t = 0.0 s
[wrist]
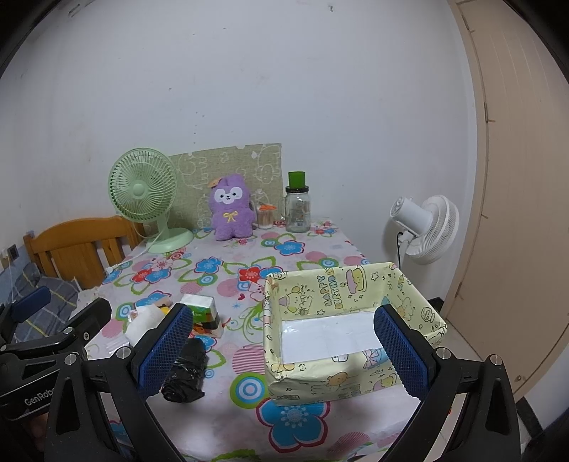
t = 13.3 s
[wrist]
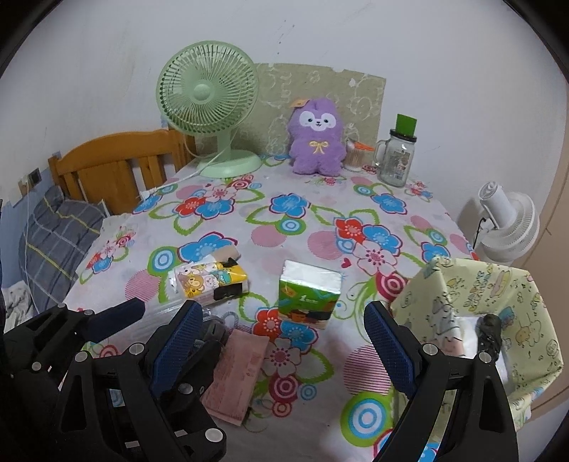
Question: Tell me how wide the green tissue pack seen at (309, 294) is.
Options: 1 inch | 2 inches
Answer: 2 inches

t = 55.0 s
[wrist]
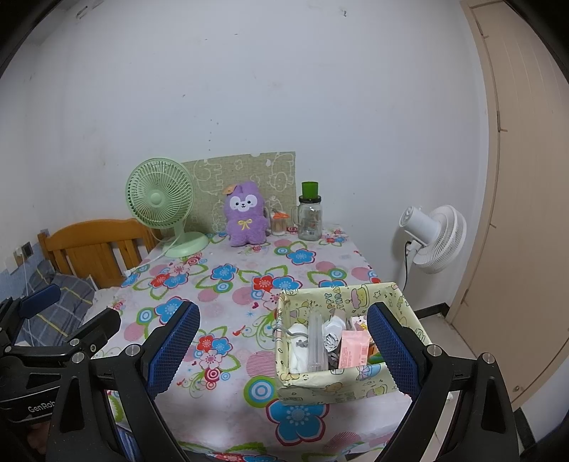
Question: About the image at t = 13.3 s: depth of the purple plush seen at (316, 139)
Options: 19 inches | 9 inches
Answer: 19 inches

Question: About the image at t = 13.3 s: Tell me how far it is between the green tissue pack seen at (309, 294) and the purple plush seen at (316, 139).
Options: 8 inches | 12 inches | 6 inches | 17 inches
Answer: 17 inches

